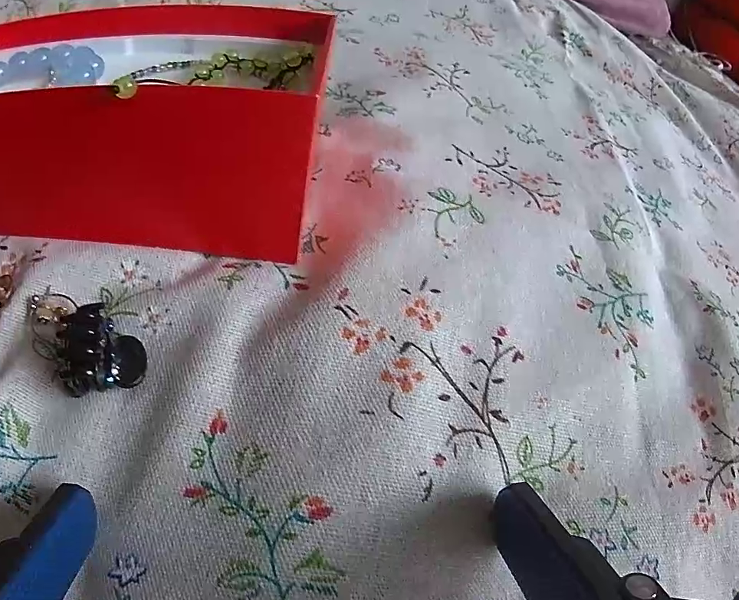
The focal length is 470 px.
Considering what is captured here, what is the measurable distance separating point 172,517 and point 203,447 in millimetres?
19

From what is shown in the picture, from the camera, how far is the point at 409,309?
136mm

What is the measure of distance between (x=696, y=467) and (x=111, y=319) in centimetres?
18.7

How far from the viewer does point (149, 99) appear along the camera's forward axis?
10.2cm

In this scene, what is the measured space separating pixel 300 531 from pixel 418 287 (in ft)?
0.256

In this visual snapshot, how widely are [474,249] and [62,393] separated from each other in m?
0.136

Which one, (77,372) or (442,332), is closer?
(77,372)

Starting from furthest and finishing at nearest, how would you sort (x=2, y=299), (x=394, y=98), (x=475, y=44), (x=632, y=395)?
(x=475, y=44) → (x=394, y=98) → (x=632, y=395) → (x=2, y=299)

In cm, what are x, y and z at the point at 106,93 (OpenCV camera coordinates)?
(-6.5, -5.6, 9.9)

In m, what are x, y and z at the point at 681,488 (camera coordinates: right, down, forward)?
(0.102, 0.054, 0.117)

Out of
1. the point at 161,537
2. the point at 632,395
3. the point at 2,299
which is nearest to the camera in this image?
the point at 161,537

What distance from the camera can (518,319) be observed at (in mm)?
144

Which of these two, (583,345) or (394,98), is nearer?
(583,345)

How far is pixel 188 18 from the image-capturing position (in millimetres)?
162

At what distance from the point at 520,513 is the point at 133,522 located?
0.088 meters

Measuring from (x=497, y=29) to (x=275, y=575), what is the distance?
15.17 inches

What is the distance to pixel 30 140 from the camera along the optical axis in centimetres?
10.6

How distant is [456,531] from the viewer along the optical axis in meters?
0.100

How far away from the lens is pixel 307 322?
0.422 ft

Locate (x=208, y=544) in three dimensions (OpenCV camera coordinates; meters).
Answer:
(-0.035, 0.054, 0.090)

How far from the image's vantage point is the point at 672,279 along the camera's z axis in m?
0.184

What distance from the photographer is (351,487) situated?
10.2 centimetres

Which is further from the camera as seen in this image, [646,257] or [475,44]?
[475,44]
